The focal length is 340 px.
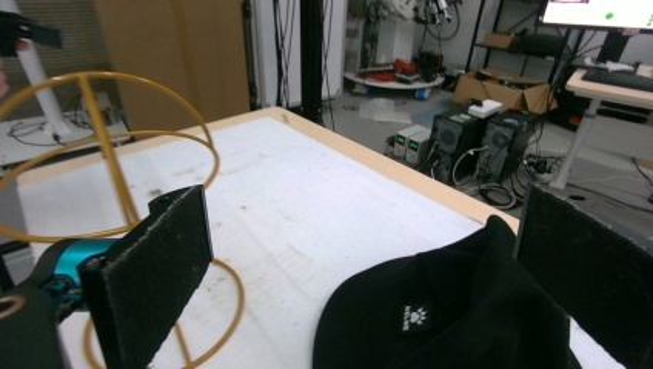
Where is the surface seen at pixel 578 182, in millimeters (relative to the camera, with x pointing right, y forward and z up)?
(1435, 1892, 11)

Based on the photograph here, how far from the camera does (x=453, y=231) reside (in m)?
0.483

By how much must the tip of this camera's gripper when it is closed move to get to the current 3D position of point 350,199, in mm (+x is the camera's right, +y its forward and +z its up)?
(31, 438, -18)

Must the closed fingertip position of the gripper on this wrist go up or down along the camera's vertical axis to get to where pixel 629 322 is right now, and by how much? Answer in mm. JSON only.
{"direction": "down", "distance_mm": 17}

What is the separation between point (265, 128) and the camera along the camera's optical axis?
790 millimetres

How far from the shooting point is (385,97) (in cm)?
310.6

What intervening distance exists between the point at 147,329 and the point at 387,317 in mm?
276

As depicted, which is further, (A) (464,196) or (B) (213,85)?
(B) (213,85)

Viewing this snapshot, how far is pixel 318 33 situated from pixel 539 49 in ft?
6.841

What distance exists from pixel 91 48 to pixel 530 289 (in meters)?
2.703

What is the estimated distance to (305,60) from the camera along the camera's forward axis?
5.306 ft

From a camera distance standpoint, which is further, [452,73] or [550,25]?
[452,73]

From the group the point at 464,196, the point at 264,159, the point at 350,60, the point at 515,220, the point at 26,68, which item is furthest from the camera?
the point at 350,60

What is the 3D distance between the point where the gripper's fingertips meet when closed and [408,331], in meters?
0.212

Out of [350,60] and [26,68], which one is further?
[350,60]

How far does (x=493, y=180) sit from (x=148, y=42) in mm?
2010

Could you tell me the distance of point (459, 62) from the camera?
342.1 centimetres

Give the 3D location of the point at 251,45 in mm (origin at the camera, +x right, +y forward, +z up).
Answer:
(-481, 2156, 898)

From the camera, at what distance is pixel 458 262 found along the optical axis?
0.261m

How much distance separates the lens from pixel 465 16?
3235 millimetres

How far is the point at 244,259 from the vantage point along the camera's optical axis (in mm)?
429

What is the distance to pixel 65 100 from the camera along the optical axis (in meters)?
2.160

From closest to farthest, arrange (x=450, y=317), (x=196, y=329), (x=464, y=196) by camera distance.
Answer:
1. (x=450, y=317)
2. (x=196, y=329)
3. (x=464, y=196)

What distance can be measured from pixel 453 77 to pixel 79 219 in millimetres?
3364

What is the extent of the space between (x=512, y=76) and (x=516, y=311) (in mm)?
3143

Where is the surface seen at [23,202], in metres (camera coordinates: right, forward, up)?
(-0.476, 0.523, -0.028)

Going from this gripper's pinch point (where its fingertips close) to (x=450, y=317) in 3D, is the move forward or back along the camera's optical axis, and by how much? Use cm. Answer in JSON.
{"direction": "forward", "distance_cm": 15.3}
